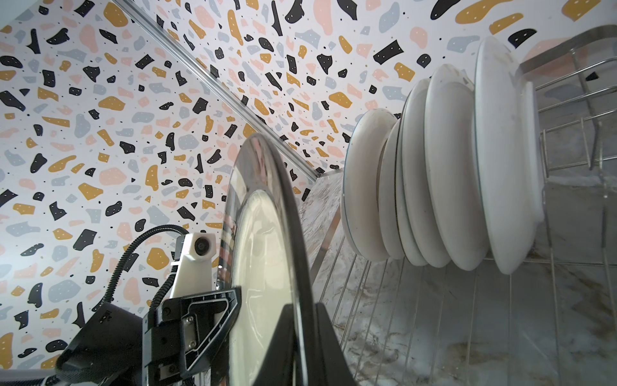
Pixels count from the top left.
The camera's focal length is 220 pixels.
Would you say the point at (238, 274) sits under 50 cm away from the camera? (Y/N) Y
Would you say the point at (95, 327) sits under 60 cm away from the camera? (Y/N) Y
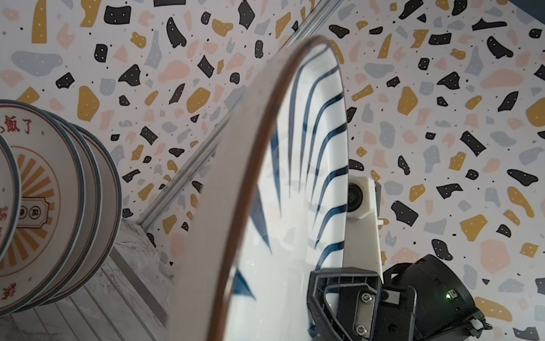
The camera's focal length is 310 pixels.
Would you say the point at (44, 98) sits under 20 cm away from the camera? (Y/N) N
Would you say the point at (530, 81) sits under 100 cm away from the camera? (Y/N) Y
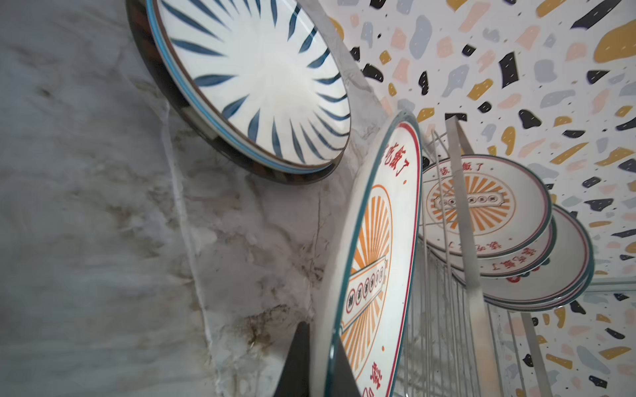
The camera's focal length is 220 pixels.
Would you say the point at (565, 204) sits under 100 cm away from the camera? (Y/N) Y
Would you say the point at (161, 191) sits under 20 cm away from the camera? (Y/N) Y
